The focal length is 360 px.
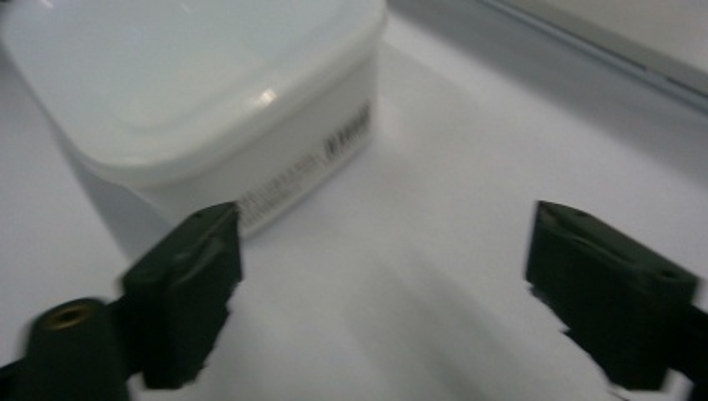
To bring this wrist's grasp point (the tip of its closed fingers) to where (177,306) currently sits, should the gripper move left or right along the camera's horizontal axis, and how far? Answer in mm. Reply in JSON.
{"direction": "left", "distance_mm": 39}

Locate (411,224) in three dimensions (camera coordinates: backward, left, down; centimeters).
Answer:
(-15.5, -2.5, 1.0)

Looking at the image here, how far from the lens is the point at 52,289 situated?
0.498ft

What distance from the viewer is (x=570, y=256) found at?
0.077 m

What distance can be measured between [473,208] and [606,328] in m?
0.089

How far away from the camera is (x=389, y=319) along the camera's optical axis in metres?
0.136

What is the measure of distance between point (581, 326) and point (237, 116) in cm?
10.6

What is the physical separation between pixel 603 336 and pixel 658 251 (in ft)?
0.323

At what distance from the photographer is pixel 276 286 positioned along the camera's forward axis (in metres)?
0.146

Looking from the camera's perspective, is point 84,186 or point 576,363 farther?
point 84,186

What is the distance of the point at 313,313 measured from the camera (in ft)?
0.458

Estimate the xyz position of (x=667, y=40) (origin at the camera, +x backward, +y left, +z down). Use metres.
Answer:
(-0.174, -0.151, -0.077)

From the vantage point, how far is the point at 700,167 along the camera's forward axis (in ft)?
0.513

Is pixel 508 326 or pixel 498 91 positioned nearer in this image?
pixel 508 326

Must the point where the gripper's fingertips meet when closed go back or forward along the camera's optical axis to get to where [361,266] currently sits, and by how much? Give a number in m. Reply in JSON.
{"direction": "forward", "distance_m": 0.035}

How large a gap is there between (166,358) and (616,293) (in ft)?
0.269

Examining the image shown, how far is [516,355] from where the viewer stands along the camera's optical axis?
0.126 meters

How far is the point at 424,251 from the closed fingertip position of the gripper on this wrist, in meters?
0.044

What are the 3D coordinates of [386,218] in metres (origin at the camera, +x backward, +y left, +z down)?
(-0.158, -0.014, 0.008)

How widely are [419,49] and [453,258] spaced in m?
0.129

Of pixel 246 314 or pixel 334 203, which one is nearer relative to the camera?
pixel 246 314

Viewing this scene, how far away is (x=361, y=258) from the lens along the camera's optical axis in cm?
14.9

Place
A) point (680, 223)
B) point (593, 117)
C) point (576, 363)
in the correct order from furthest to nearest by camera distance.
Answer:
1. point (593, 117)
2. point (680, 223)
3. point (576, 363)

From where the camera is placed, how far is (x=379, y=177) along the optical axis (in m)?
0.168

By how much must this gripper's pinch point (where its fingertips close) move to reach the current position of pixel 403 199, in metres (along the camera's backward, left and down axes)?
(-0.049, -0.013, -0.007)

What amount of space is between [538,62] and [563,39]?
2.0 cm

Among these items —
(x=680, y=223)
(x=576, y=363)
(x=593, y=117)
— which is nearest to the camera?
(x=576, y=363)
